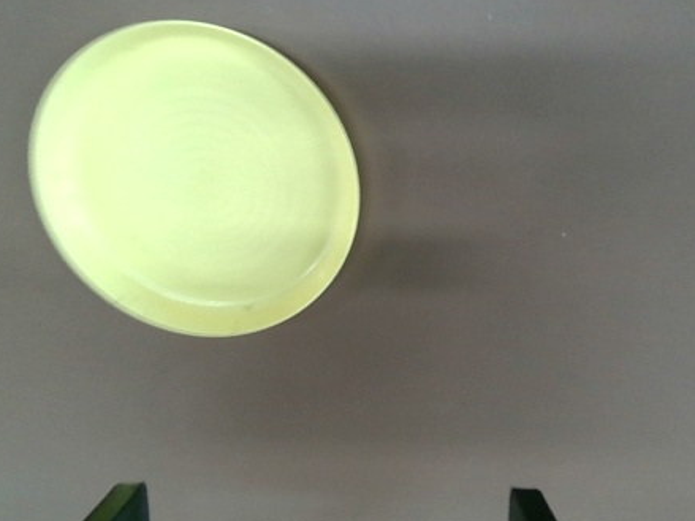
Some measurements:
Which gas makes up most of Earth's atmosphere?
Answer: Nitrogen
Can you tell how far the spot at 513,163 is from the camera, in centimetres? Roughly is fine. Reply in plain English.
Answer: Seen from the camera, the spot at 513,163 lies at a depth of 35 cm.
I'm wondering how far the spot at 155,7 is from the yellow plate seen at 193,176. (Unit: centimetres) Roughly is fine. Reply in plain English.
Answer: Going straight from the yellow plate seen at 193,176 to the spot at 155,7 covers 9 cm.
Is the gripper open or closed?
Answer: It is open.
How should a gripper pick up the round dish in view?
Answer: Pinch it by the rim with one finger on each side of the edge, and keep it level while lifting.
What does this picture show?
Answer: A pale yellow-green round plate lies on a plain grey surface, with two dark gripper fingertips visible at the bottom edge.
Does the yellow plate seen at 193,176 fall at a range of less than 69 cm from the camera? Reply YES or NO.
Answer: YES
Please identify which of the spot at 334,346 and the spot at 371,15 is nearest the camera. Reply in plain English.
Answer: Comparing the spot at 334,346 and the spot at 371,15, the smaller distance from the camera belongs to the spot at 371,15.
